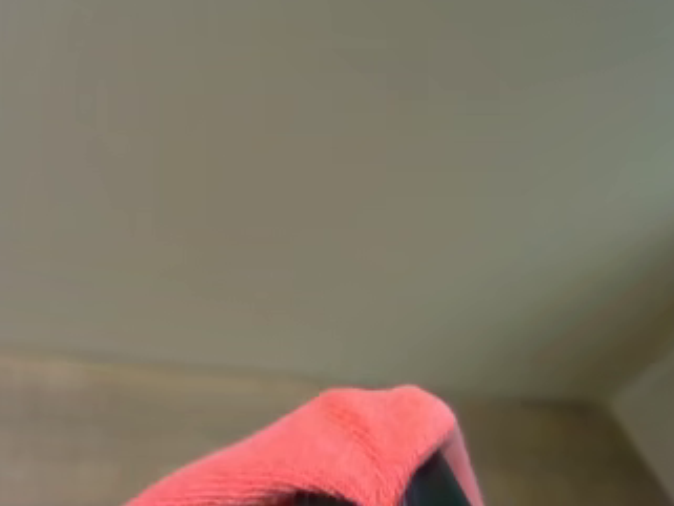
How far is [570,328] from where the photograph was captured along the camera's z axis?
993 mm

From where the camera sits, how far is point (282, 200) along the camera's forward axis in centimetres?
71.6

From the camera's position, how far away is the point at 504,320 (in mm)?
945

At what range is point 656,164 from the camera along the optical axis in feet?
2.624

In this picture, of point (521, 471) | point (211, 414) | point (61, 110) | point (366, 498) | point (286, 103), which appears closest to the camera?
point (366, 498)

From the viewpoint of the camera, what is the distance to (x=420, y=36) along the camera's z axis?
61.5cm

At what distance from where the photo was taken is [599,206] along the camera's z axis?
0.829m

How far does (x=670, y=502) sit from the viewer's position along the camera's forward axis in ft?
3.480

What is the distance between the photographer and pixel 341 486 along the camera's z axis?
7.3cm

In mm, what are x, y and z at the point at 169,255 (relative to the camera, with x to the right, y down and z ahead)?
(-175, 1, 735)

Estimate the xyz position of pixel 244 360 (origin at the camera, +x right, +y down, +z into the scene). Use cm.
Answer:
(-11.4, 13.3, 88.1)

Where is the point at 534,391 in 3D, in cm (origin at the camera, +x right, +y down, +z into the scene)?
(32.0, 22.3, 109.8)

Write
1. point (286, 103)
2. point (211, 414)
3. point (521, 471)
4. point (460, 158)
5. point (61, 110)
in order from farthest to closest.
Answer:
point (521, 471) > point (211, 414) > point (460, 158) > point (286, 103) > point (61, 110)

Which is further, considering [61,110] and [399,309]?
[399,309]

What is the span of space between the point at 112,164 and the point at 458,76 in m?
0.340

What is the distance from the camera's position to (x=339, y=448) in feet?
0.272

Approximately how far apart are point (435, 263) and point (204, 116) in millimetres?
348

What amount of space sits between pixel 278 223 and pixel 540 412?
0.607 metres

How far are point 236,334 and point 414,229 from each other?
252 millimetres

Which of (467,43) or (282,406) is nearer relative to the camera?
(467,43)

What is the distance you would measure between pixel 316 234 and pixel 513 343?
0.393m

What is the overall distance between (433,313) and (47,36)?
1.852 ft
